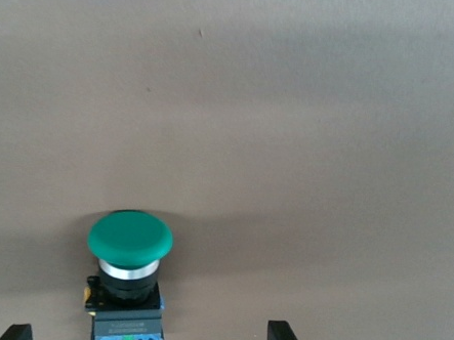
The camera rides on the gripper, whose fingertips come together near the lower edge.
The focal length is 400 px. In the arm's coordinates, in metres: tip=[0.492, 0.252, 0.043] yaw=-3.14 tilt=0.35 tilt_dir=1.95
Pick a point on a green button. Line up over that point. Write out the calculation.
Green button: at (129, 239)
Where the gripper would land: (147, 289)
Error right in the image ≈ -0.007 m
Error up in the image ≈ 0.026 m
Image right, in the arm's axes = (cos(yaw), sin(yaw)) = (cos(-3.14), sin(-3.14)) = (-1.000, -0.002)
Image up, in the arm's axes = (-sin(yaw), cos(yaw)) = (0.002, -1.000)
Move = error right × image right + error up × image up = -0.007 × (-1.000, -0.002) + 0.026 × (0.002, -1.000) = (0.007, -0.026) m
Target = tip + move = (0.492, 0.252) + (0.007, -0.026) = (0.499, 0.226) m
Distance to move = √(0.007² + (-0.026)²) = 0.027 m
Already lined up (within 0.02 m)? 0.027 ≥ 0.02, so no
